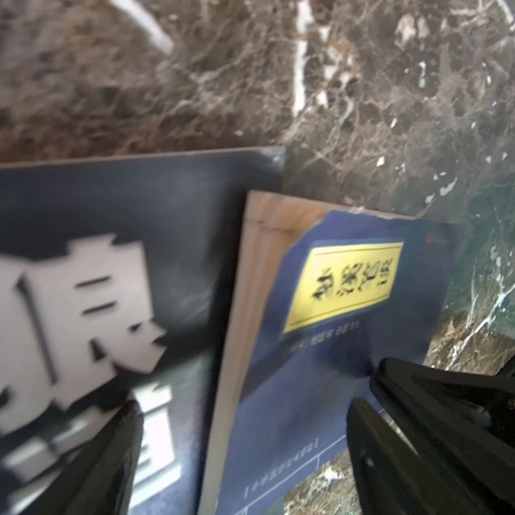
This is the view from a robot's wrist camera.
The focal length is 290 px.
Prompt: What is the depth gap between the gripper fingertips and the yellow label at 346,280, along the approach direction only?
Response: about 4.4 cm

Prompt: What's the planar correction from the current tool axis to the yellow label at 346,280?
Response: right: 4.6 cm, then up: 2.1 cm

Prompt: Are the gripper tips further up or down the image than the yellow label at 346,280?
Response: down

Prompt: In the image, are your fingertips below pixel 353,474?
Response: no

